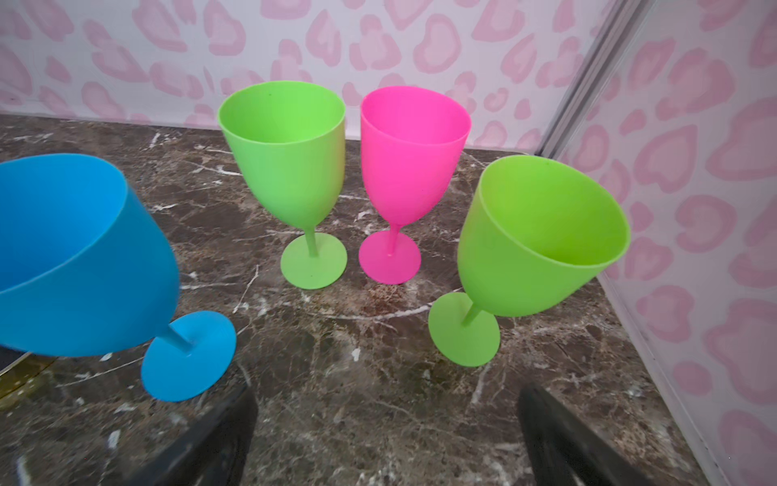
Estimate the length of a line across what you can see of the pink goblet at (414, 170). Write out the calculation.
Actual size ≈ 18.1 cm
Opposite edges: (413, 275), (416, 87)
Size in pixels = √((416 - 413)² + (275 - 87)²) = 188 px
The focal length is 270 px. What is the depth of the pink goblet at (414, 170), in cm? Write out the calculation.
Distance = focal length · actual size / size in pixels = 270 · 18.1 / 188 = 26.0 cm
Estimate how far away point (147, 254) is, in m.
0.142
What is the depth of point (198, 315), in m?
0.264
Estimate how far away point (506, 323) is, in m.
0.290
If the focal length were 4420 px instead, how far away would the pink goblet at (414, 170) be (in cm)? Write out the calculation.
Distance = focal length · actual size / size in pixels = 4420 · 18.1 / 188 = 425.5 cm
